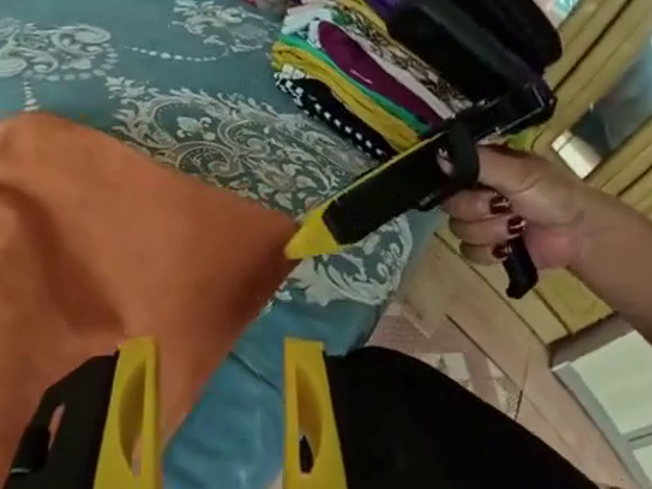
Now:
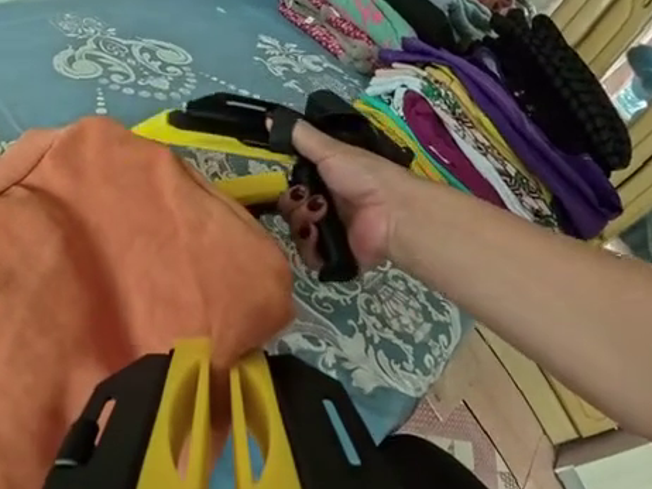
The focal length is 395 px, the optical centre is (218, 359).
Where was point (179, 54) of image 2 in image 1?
[98, 33]
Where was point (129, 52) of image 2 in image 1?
[49, 42]
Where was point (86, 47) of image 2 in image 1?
[8, 45]
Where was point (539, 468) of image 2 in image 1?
[536, 369]
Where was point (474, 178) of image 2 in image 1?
[398, 91]
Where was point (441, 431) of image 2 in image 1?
[427, 347]
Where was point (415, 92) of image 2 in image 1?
[328, 22]
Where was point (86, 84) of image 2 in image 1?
[13, 79]
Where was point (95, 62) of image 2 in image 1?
[18, 58]
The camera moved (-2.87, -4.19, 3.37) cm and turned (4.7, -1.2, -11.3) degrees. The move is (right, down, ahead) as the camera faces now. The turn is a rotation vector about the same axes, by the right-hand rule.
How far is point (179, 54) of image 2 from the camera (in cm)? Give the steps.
Same point in image 1: (98, 33)
Lens distortion: too large to triangulate
Depth by eye ≈ 75.7 cm
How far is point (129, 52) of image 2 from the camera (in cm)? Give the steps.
Same point in image 1: (49, 42)
Lens distortion: too large to triangulate
Depth by eye ≈ 70.5 cm
